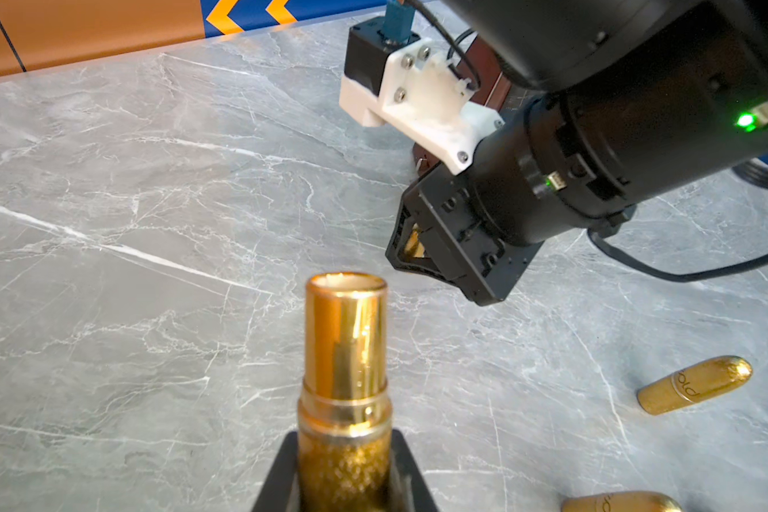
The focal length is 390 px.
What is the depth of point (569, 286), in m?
0.331
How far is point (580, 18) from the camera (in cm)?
10.6
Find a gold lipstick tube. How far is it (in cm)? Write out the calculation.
Pixel: (343, 411)
Opposite edges: (298, 427), (390, 427)
Apparent size = 390 - 298 = 92 px
Real size ≈ 1.8 cm
Distance from the camera = focal length × real size / apparent size = 390 × 1.8 / 92 = 7.6 cm
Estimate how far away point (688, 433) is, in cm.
27.3
